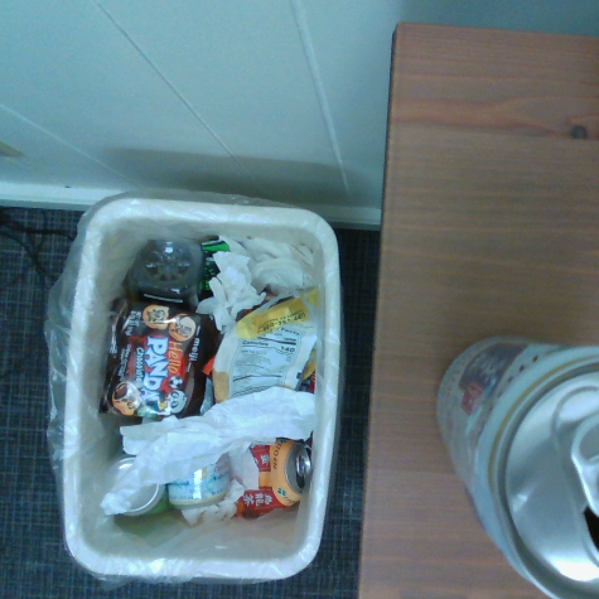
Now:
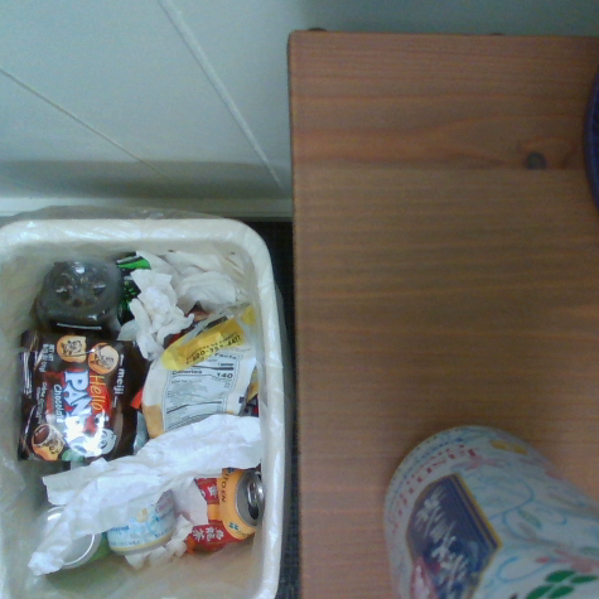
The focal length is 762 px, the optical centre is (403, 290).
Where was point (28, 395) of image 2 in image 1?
[113, 355]
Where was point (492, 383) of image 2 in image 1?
[532, 305]
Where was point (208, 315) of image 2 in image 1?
[278, 295]
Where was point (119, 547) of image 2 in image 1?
[178, 501]
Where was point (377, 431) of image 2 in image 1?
[438, 334]
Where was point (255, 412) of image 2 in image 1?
[310, 388]
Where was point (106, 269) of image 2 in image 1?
[191, 250]
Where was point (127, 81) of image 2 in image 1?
[241, 75]
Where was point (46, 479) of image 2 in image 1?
[123, 429]
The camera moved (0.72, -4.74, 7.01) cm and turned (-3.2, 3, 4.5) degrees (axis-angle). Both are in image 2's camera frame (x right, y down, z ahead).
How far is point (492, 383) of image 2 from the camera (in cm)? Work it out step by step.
Same point in image 1: (532, 305)
Lens distortion: small
With the camera's turn undone = (532, 305) rotated by (3.2, -3, -4.5) degrees = (491, 254)
Parallax in y = 254 − 383 = -129 px
Pixels from centre = 254 − 290 = -36 px
Depth = (focal length × move down − pixels from centre × move ahead) / parallax = (762 × (-4.74) − (-36) × 7.01) / (-129) = (-3611.88 − (-252.36)) / (-129) = -3359.52 / (-129) = 26.0 cm
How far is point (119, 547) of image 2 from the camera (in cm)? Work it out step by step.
Same point in image 1: (178, 501)
Lens distortion: small
With the camera's turn undone = (178, 501) rotated by (3.2, -3, -4.5) degrees = (153, 477)
Parallax in y = 477 − 547 = -70 px
Pixels from centre = 477 − 290 = 187 px
Depth = (focal length × move down − pixels from centre × move ahead) / parallax = (762 × (-4.74) − 187 × 7.01) / (-70) = (-3611.88 − 1310.87) / (-70) = -4922.75 / (-70) = 70.3 cm
